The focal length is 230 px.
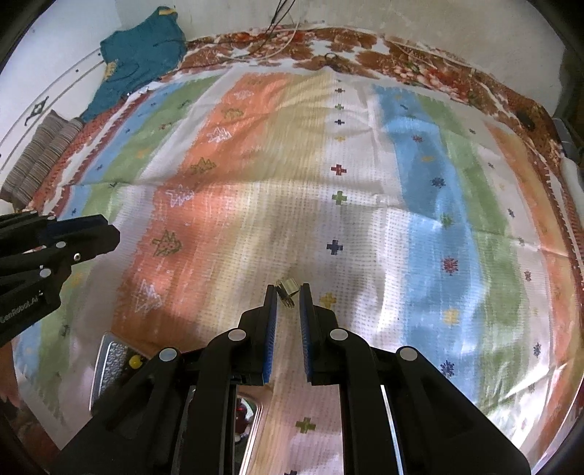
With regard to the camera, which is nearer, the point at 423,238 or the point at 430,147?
the point at 423,238

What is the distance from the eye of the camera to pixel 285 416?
5.78 inches

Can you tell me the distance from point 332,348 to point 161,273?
0.21m

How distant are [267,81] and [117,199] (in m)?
0.39

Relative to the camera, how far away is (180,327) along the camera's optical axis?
0.19 metres

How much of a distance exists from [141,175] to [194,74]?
1.437 feet

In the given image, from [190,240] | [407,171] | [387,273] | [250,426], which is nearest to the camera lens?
[250,426]

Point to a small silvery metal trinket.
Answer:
(288, 289)

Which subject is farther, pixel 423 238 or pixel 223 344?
pixel 423 238

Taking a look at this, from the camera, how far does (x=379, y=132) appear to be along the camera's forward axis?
1.030 feet

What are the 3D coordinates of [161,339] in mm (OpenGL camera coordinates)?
(-135, -104, -187)

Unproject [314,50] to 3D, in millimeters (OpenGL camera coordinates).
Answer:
(69, 576, -503)

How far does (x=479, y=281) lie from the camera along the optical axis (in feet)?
0.65

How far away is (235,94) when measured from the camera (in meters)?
0.38

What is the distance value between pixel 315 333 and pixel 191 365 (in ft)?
0.16

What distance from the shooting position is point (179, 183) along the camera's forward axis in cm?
26.7

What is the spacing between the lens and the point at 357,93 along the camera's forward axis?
1.235ft

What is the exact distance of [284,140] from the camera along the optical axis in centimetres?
30.4
